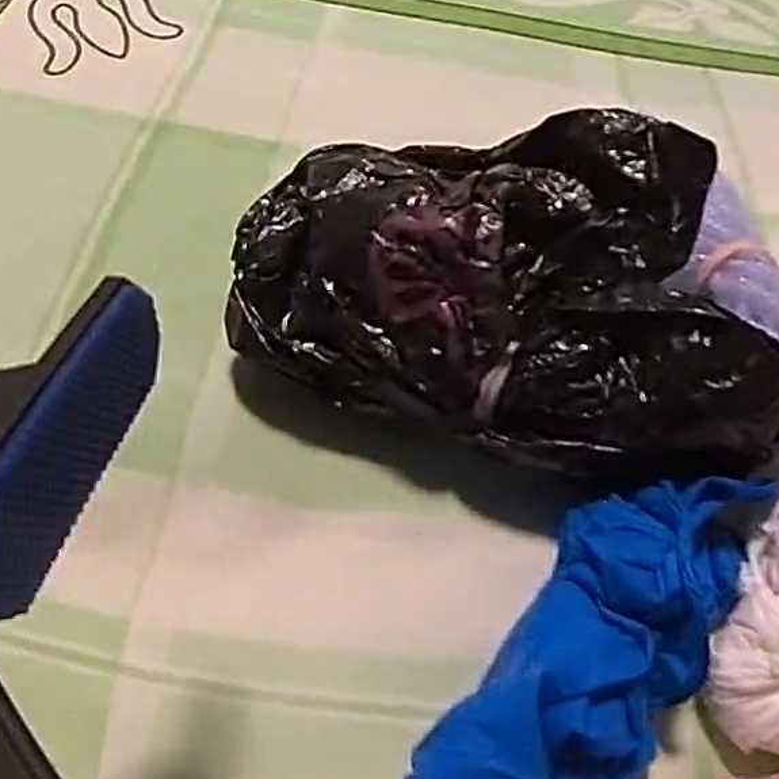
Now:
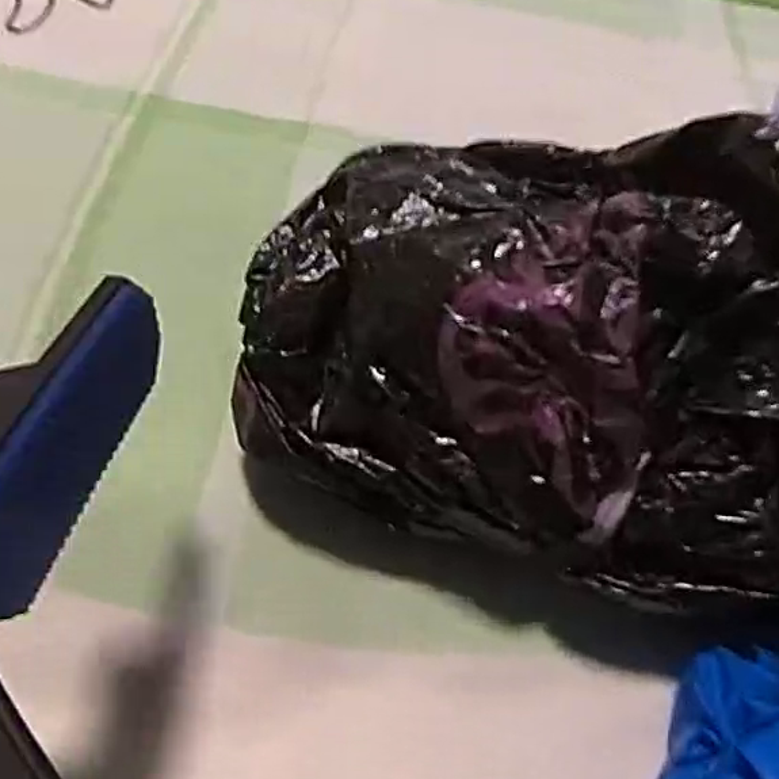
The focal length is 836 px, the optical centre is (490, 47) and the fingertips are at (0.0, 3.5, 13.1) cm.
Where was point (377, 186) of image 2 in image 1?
[328, 166]
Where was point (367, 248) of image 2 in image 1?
[321, 202]
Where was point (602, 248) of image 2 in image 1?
[478, 196]
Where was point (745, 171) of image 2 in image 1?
[585, 149]
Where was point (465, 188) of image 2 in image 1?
[390, 166]
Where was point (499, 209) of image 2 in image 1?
[411, 176]
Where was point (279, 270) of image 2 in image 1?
[260, 224]
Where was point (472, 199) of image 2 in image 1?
[393, 171]
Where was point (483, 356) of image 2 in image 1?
[397, 264]
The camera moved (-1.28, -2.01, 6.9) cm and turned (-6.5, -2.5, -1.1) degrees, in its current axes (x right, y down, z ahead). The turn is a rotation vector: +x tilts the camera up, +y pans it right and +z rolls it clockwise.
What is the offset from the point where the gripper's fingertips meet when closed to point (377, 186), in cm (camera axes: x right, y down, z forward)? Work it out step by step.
Match in image 1: (328, 166)
Lens distortion: small
Without the rotation = (328, 166) rotated by (6.5, 2.5, 1.1) degrees = (366, 67)
Shift in y = 67 - 186 = -119 px
Pixels from centre = 67 - 47 = 20 px
Depth = (focal length · move down - pixels from centre · move ahead) / shift = (836 · (-2.01) - 20 · 6.9) / (-119) = (-1680.36 - 138) / (-119) = -1818.36 / (-119) = 15.3 cm
Right of the camera = (x - centre x) · depth / focal length = (377 - 490) · 15.3 / 836 = -2.1 cm
Down from the camera = (y - centre y) · depth / focal length = (186 - 47) · 15.3 / 836 = 2.5 cm
From the fingertips = (right, down, depth) - fingertips = (-2.1, 2.5, 15.3) - (0.0, 3.5, 13.1) = (-2.1, -1.0, 2.2) cm
Would closing now pinch that exact spot? no
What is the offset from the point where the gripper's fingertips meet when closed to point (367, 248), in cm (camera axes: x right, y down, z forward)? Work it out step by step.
Match in image 1: (321, 202)
Lens distortion: small
Without the rotation = (321, 202) rotated by (6.5, 2.5, 1.1) degrees = (359, 102)
Shift in y = 102 - 248 = -146 px
Pixels from centre = 102 - 47 = 55 px
Depth = (focal length · move down - pixels from centre · move ahead) / shift = (836 · (-2.01) - 55 · 6.9) / (-146) = (-1680.36 - 379.5) / (-146) = -2059.86 / (-146) = 14.1 cm
Right of the camera = (x - centre x) · depth / focal length = (367 - 490) · 14.1 / 836 = -2.1 cm
Down from the camera = (y - centre y) · depth / focal length = (248 - 47) · 14.1 / 836 = 3.4 cm
From the fingertips = (right, down, depth) - fingertips = (-2.1, 3.4, 14.1) - (0.0, 3.5, 13.1) = (-2.1, -0.1, 1.0) cm
Would closing now pinch that exact spot? maybe
